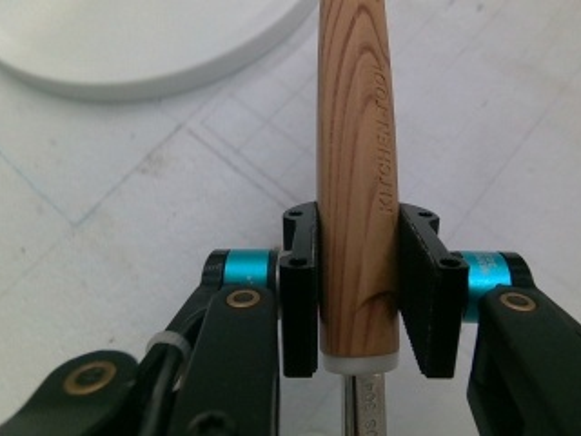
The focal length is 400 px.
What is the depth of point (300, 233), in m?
0.09
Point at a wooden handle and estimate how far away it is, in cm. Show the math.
Pixel: (358, 202)
Endpoints: (318, 178), (396, 178)
Size in the image = 396 - 318 = 78 px
Real size: about 1.8 cm
Depth = focal length * real size / size in the image = 400 * 1.8 / 78 = 9.2 cm
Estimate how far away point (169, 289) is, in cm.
15.6
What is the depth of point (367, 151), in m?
0.09
